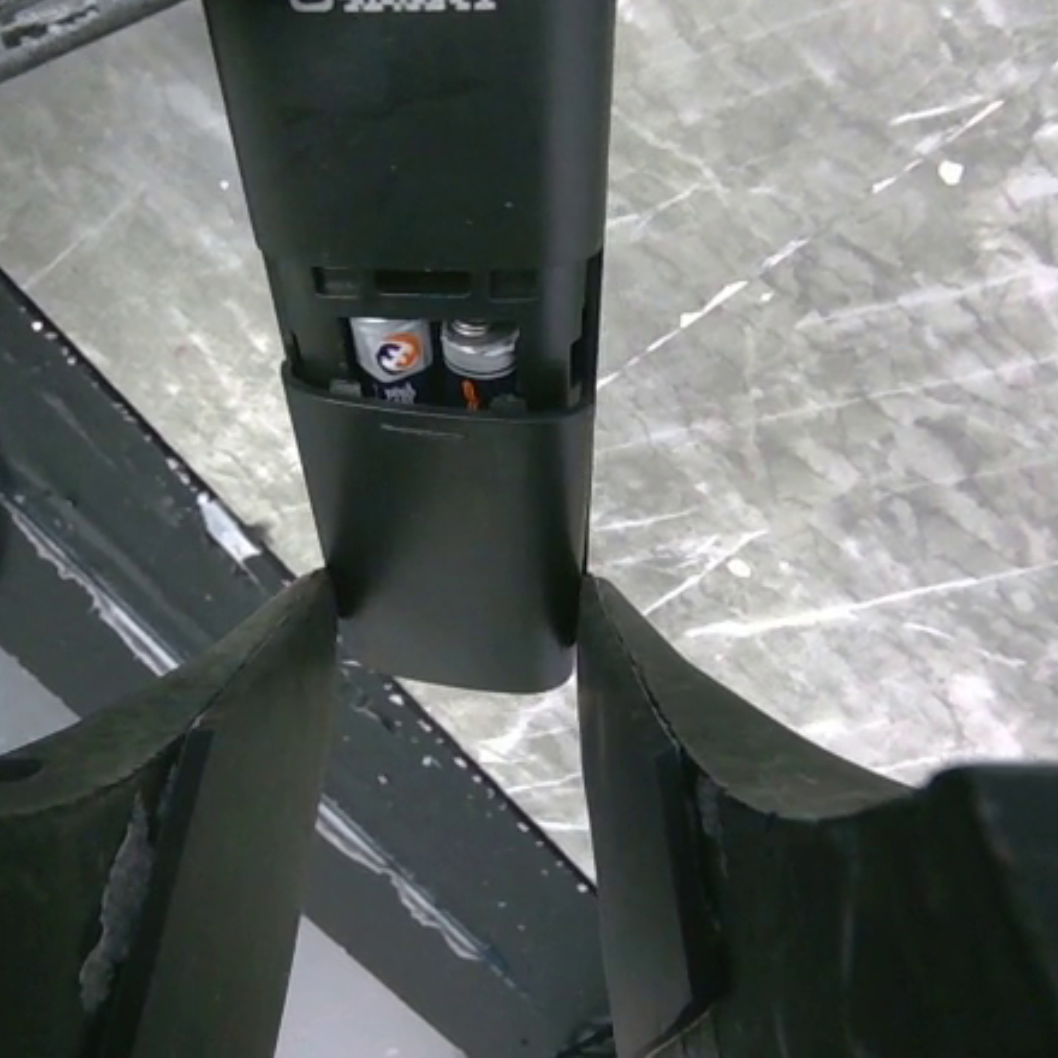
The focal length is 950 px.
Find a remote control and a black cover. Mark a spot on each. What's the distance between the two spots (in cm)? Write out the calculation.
Remote control: pixel (417, 121), depth ~ 9.3 cm
Black cover: pixel (436, 506), depth ~ 12.6 cm
Offset in the image plane ~ 3.9 cm
Depth offset = 12.6 - 9.3 = 3.3 cm
Distance = sqrt(offset in the image plane**2 + depth offset**2) = sqrt(3.9**2 + 3.3**2) = 5.1 cm
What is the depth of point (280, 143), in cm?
9.7
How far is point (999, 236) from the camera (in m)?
0.279
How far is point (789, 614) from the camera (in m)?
0.339
